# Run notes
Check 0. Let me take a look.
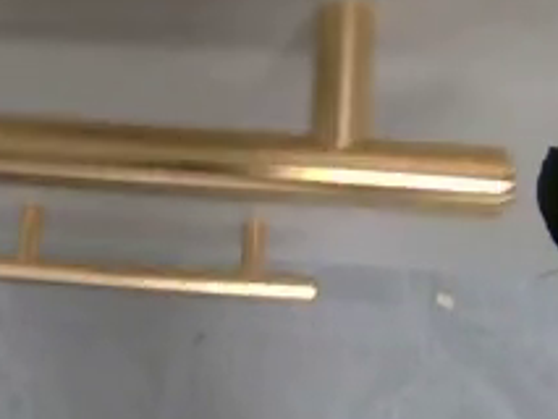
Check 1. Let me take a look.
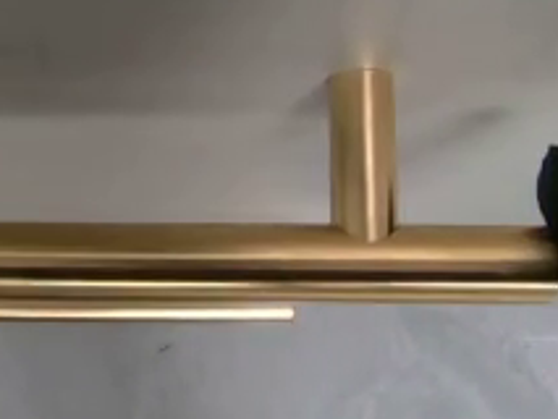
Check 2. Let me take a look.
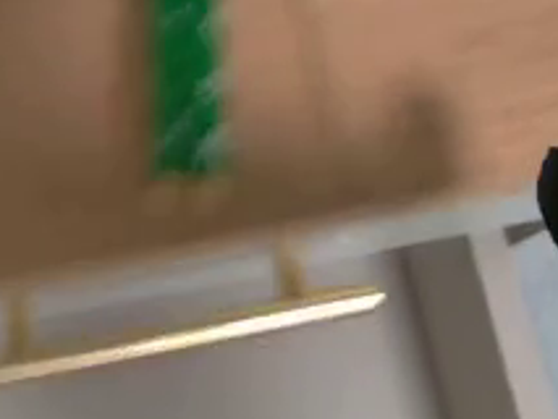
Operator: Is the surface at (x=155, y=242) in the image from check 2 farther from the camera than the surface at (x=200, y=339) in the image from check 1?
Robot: no
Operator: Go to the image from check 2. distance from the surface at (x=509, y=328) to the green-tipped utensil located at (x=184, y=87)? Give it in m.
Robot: 0.320m
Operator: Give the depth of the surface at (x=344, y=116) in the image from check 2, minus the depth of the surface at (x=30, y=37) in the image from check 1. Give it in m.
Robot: 0.026m
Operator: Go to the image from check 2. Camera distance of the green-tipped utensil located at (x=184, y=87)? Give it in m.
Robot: 0.175m
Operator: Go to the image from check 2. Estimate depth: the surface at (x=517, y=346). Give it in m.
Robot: 0.451m
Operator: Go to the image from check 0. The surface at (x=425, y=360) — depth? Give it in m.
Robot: 0.571m
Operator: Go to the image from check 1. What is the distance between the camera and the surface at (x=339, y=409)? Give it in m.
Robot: 0.554m
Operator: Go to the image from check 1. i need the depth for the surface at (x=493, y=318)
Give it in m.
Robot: 0.564m
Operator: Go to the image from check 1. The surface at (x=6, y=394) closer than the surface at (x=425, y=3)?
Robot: no
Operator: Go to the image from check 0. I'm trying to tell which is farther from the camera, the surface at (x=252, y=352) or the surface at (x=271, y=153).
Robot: the surface at (x=252, y=352)
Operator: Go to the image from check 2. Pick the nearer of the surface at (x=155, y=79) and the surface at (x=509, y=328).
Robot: the surface at (x=155, y=79)
